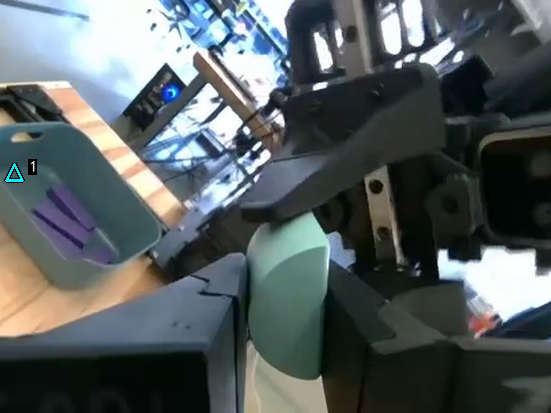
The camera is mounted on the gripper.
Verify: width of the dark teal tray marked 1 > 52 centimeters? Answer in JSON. {"estimate": false}
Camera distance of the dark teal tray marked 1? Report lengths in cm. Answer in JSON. {"estimate_cm": 46.4}
